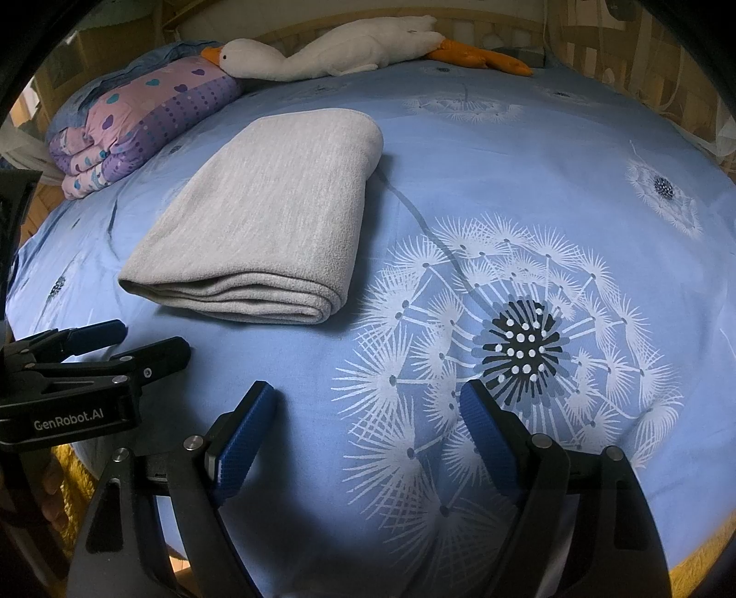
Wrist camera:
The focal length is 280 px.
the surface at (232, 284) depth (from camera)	11.3 cm
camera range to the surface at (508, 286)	13.2 cm
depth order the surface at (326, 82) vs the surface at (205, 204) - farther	The surface at (326, 82)
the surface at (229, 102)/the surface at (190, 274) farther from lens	The surface at (229, 102)
